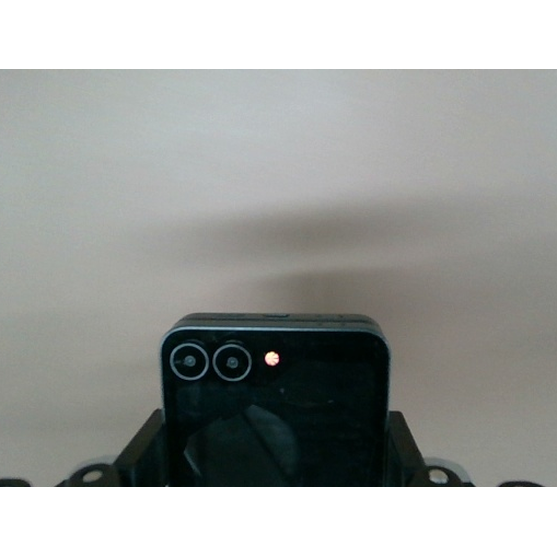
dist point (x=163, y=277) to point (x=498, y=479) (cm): 31.4
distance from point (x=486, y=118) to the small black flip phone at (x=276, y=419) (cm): 24.0
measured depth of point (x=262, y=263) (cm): 29.6
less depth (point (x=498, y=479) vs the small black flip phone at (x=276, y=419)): small black flip phone at (x=276, y=419)
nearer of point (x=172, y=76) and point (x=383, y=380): point (x=383, y=380)
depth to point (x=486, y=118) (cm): 26.6
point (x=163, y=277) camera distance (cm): 29.9
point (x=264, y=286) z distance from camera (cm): 30.0
